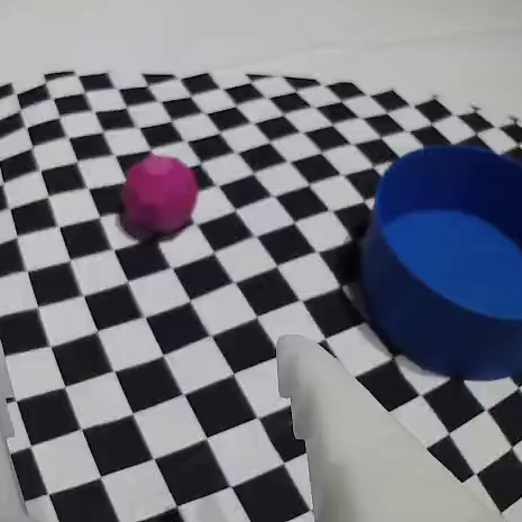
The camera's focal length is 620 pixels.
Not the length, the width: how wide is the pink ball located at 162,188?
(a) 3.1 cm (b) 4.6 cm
a
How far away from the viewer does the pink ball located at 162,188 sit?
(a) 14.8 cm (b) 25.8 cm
b
